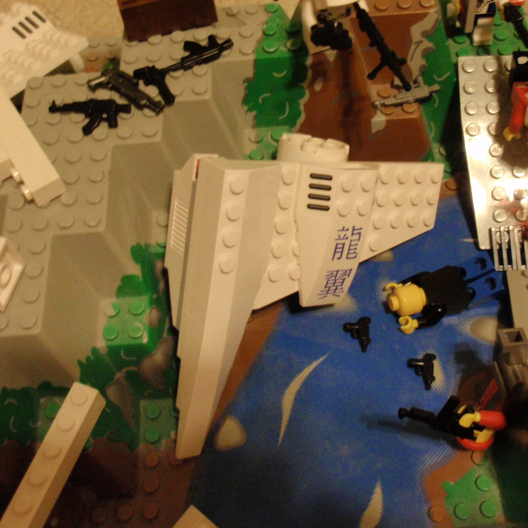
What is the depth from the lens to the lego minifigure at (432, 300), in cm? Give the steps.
Edge pixels: (389, 308), (494, 270)
True size across the view ≈ 3.9 cm
Apparent size = √((494 - 389)² + (308 - 270)²) = 112 px
Focal length ≈ 850 px
Distance from the camera = focal length × true size / apparent size = 850 × 3.9 / 112 = 29.6 cm
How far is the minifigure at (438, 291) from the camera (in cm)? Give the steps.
Edge pixels: (388, 308), (493, 269)
True size across the view ≈ 3.9 cm
Apparent size = √((493 - 388)² + (308 - 269)²) = 112 px
Distance from the camera = focal length × true size / apparent size = 850 × 3.9 / 112 = 29.6 cm
